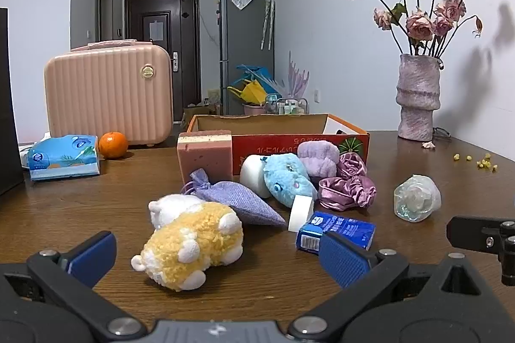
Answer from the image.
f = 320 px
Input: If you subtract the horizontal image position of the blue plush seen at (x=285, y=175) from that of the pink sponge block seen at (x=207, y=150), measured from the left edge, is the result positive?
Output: no
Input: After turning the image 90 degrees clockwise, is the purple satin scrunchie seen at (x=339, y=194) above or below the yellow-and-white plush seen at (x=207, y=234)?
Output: below
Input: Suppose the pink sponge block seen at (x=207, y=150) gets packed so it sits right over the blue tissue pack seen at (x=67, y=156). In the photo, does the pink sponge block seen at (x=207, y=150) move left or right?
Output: left
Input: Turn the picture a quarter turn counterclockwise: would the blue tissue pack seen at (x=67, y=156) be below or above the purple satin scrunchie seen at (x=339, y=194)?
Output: below
